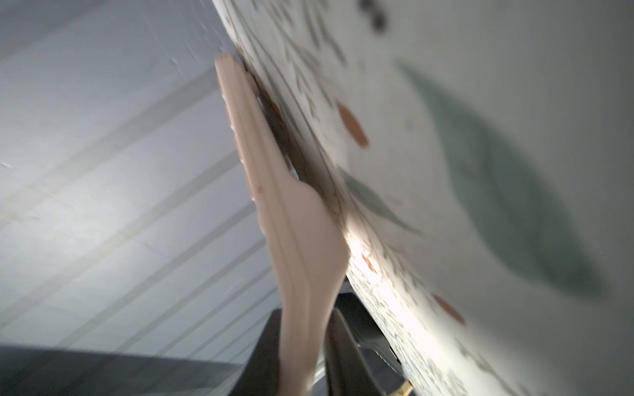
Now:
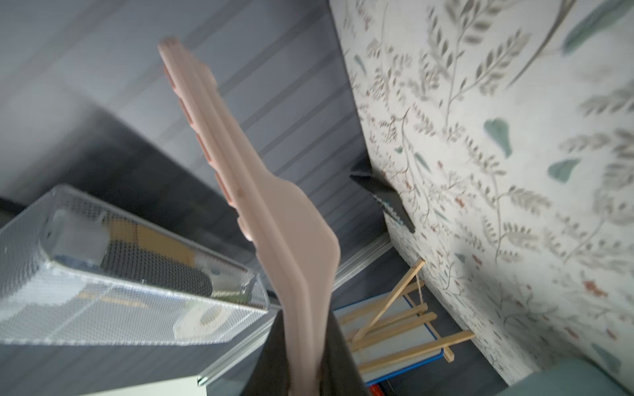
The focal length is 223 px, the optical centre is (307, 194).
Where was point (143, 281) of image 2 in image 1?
out of view
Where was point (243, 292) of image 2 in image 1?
out of view
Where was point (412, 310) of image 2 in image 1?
out of view
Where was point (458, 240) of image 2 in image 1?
out of view
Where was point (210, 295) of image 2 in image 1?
out of view
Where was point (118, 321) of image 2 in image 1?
out of view
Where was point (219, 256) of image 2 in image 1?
out of view
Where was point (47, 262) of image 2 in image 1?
out of view
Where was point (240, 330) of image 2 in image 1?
out of view
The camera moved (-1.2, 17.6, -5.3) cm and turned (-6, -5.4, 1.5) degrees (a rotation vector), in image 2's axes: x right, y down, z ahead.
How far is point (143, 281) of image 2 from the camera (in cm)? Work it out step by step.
Match in image 1: out of view, so can't triangulate
Depth by eye: about 25.4 cm
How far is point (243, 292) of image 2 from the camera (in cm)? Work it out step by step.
Match in image 1: out of view, so can't triangulate
Depth by eye: about 43.4 cm
